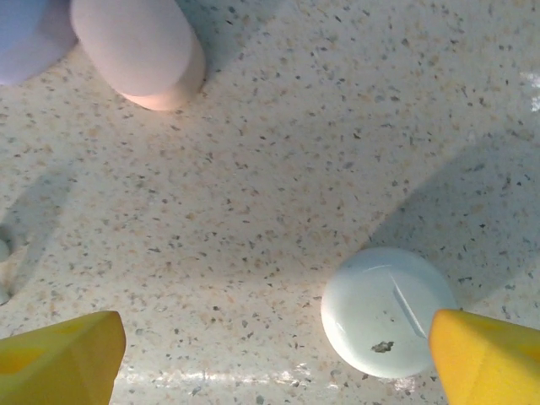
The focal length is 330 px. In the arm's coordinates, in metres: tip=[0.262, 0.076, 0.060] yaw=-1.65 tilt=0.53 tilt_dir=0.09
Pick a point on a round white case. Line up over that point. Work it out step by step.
Round white case: at (387, 311)
Spot straight below the gripper: (287, 292)
Offset right in the image: about 0.037 m
Offset up in the image: about -0.002 m
Image right, in the arm's axes = (cos(yaw), sin(yaw)) = (cos(-1.65), sin(-1.65)) = (-0.079, -0.997)
Image up, in the arm's axes = (-sin(yaw), cos(yaw)) = (0.997, -0.079)
Move = offset right * image right + offset up * image up = 0.037 * (-0.079, -0.997) + (-0.002) * (0.997, -0.079) = (-0.005, -0.037) m
Goal = tip + move = (0.262, 0.076) + (-0.005, -0.037) = (0.257, 0.039) m
Length of the move = sqrt((-0.005)^2 + (-0.037)^2) = 0.037 m
Lined up before moving (within 0.02 m)? 0.037 >= 0.02, so no
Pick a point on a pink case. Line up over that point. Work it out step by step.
Pink case: at (140, 51)
Spot straight below the gripper: (287, 292)
Offset right in the image: about -0.053 m
Offset up in the image: about 0.097 m
Image right, in the arm's axes = (cos(yaw), sin(yaw)) = (cos(-1.65), sin(-1.65)) = (-0.079, -0.997)
Image up, in the arm's axes = (-sin(yaw), cos(yaw)) = (0.997, -0.079)
Move = offset right * image right + offset up * image up = -0.053 * (-0.079, -0.997) + 0.097 * (0.997, -0.079) = (0.101, 0.045) m
Goal = tip + move = (0.262, 0.076) + (0.101, 0.045) = (0.363, 0.121) m
Length of the move = sqrt(0.101^2 + 0.045^2) = 0.111 m
Lined up before moving (within 0.02 m)? 0.111 >= 0.02, so no
